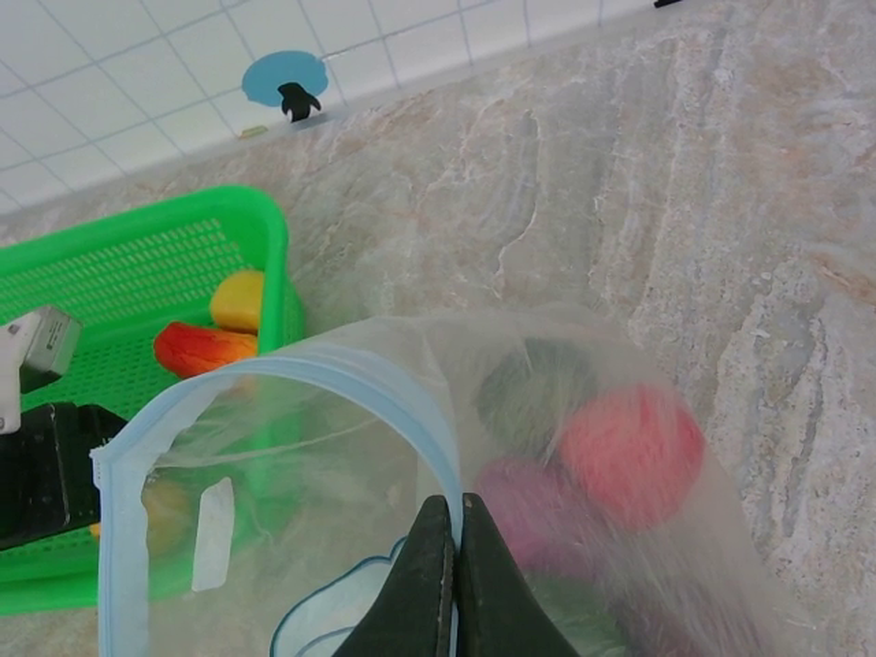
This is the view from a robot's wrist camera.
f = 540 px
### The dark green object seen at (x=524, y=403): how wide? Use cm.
Just about 5.6cm.

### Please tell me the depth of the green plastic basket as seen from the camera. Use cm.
The depth is 43.9cm.

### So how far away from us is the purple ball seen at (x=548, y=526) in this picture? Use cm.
Around 29.3cm.

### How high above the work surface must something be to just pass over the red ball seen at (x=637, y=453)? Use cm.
It reaches 2.1cm.

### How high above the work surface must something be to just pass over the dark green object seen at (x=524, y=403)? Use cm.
It reaches 1.7cm.

